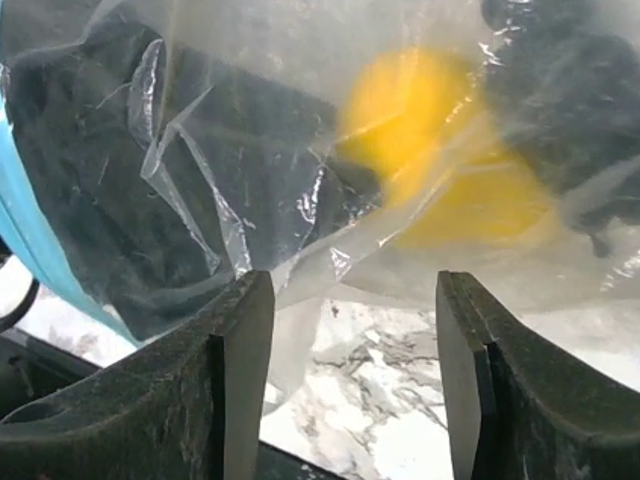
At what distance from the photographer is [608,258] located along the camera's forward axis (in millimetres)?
224

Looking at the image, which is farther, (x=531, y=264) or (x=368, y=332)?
(x=368, y=332)

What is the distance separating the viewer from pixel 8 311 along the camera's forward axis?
611mm

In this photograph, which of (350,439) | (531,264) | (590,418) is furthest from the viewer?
(350,439)

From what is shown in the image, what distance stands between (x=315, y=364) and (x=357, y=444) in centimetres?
4.6

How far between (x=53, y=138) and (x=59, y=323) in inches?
16.14

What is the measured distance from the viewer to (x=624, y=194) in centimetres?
20.4

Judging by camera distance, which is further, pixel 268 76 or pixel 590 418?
pixel 268 76

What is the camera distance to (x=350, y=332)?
0.332 meters

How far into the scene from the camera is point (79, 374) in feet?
1.746

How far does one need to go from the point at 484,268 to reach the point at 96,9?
15.6 centimetres

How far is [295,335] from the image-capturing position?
35.8 centimetres

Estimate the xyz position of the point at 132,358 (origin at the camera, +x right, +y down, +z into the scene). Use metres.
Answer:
(-0.026, 0.016, 0.095)

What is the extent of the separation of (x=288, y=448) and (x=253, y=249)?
0.728 feet

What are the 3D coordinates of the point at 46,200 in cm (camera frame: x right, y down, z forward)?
(-6.8, -1.0, 17.0)

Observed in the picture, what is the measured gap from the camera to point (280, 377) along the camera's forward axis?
1.221 feet

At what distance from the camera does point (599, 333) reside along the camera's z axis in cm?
24.3

